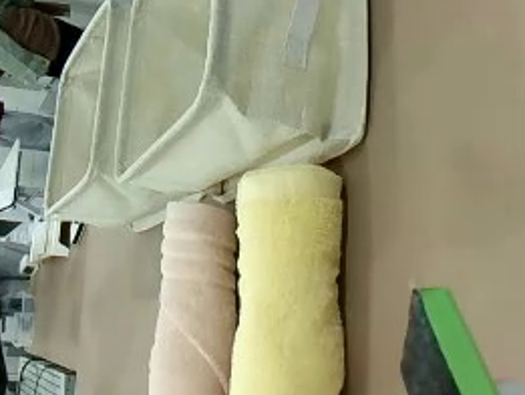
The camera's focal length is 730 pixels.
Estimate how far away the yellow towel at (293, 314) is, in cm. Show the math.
Physical span ≈ 7.0 cm
Opposite edges: (240, 311), (338, 318)
Apparent span = √((338 − 240)² + (318 − 311)²) = 98 px
Depth = focal length × physical span ÷ apparent span = 730 × 7.0 ÷ 98 = 52.1 cm
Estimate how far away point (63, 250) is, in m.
2.524
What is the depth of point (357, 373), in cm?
48.3
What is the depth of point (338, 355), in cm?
49.0
